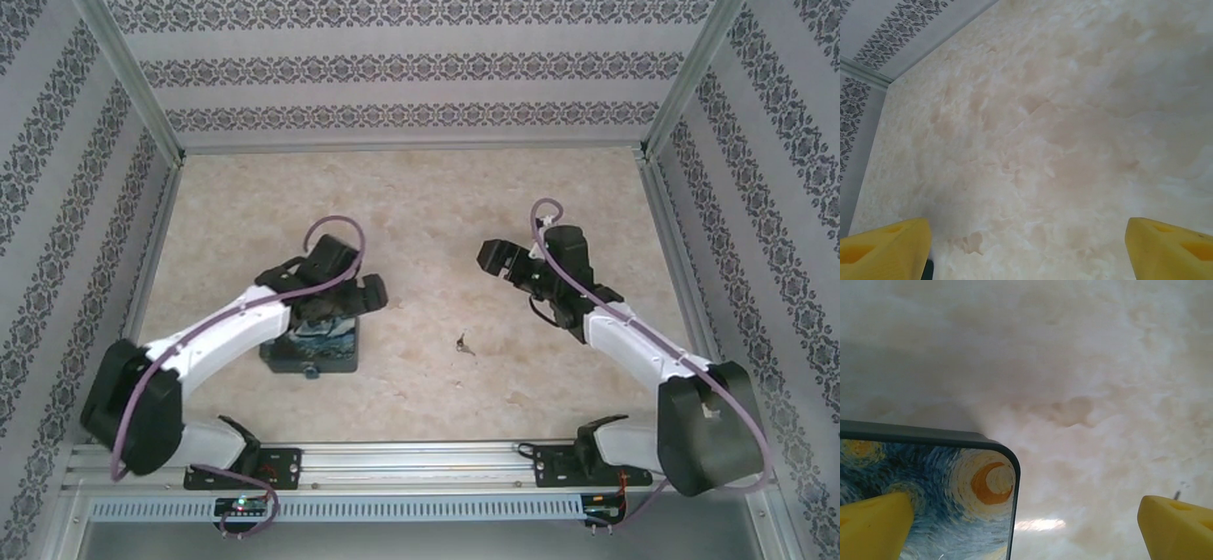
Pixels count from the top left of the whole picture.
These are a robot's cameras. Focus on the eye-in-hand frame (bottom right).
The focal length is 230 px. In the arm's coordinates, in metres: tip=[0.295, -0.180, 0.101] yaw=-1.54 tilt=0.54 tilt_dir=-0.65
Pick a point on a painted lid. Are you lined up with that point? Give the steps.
Painted lid: pixel (945, 495)
Where the gripper would land: (1012, 492)
Gap right in the picture ≈ -0.031 m
Gap up in the picture ≈ 0.004 m
Picture right, in the arm's axes = (cos(yaw), sin(yaw)) = (cos(-1.54), sin(-1.54)) = (0.031, -1.000)
Picture up, in the arm's axes = (-sin(yaw), cos(yaw)) = (1.000, 0.031)
Move = gap right × picture right + gap up × picture up = -0.031 × (0.031, -1.000) + 0.004 × (1.000, 0.031) = (0.003, 0.031) m
New position = tip + move = (0.295, -0.180) + (0.003, 0.031) = (0.298, -0.149) m
Length of the move = √(0.003² + 0.031²) = 0.031 m
Lined up (within 0.02 m)? 0.031 ≥ 0.02, so no
